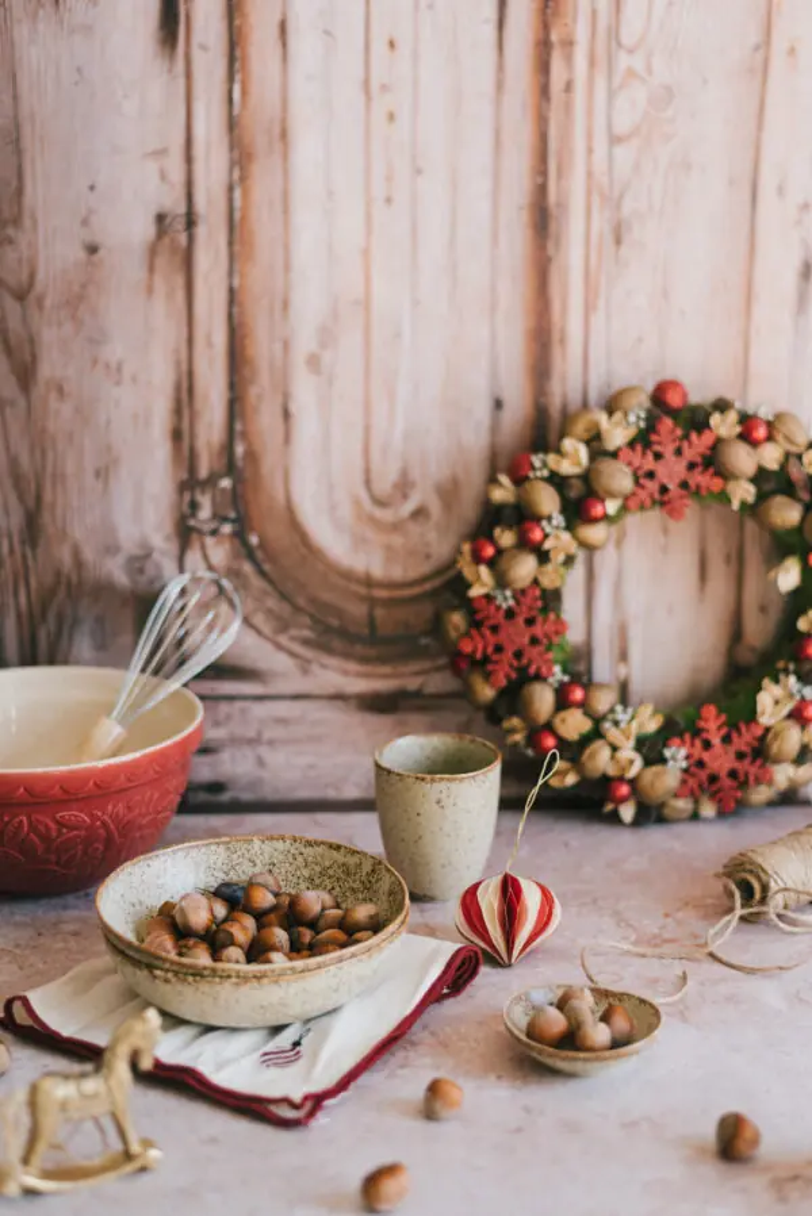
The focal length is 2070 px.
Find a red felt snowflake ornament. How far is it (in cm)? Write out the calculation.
Pixel: (722, 759)
Edges: (713, 705), (728, 813)
Size in pixels = √((728 − 713)² + (813 − 705)²) = 109 px
Real size ≈ 6.9 cm
Depth = focal length × real size / size in pixels = 2070 × 6.9 / 109 = 131.0 cm
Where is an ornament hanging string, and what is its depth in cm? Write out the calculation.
Pixel: (532, 801)
Edges: (505, 873), (554, 748)
Size in pixels = √((554 − 505)² + (873 − 748)²) = 134 px
Real size ≈ 8.5 cm
Depth = focal length × real size / size in pixels = 2070 × 8.5 / 134 = 131.3 cm
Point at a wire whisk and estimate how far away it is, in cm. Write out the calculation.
Pixel: (169, 652)
Edges: (87, 760), (226, 579)
Size in pixels = √((226 − 87)² + (760 − 579)²) = 228 px
Real size ≈ 14.6 cm
Depth = focal length × real size / size in pixels = 2070 × 14.6 / 228 = 132.6 cm
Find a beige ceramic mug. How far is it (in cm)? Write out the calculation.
Pixel: (437, 809)
Edges: (437, 898), (439, 735)
Size in pixels = √((439 − 437)² + (898 − 735)²) = 163 px
Real size ≈ 9.4 cm
Depth = focal length × real size / size in pixels = 2070 × 9.4 / 163 = 119.4 cm
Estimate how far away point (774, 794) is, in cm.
132.5
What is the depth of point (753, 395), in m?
1.33
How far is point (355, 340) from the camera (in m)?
1.30
